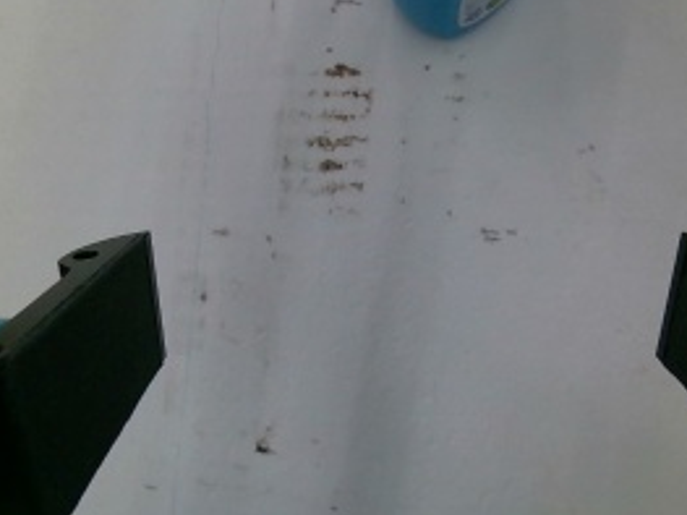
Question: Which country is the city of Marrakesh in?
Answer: Marrakesh is in Morocco.

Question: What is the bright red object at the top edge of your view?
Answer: The object at the top edge is blue rather than red, and only its rounded end with part of a label is visible.

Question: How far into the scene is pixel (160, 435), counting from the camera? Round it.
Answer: approx. 27cm

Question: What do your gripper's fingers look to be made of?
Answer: They look like they are made of black plastic.

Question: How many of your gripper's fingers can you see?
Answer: Two fingers

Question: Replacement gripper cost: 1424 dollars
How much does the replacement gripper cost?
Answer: 1424 dollars

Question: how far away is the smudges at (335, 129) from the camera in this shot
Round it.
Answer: approx. 27cm

